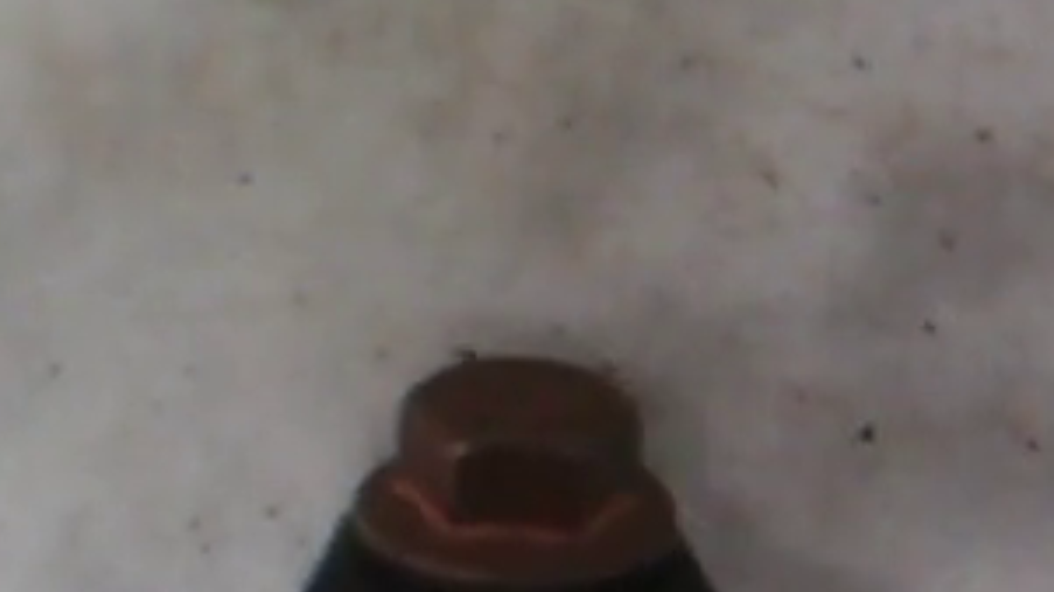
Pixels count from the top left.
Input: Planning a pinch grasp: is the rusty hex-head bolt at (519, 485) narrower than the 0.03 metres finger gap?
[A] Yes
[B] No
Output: [A]
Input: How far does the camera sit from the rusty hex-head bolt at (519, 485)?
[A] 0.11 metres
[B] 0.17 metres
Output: [A]
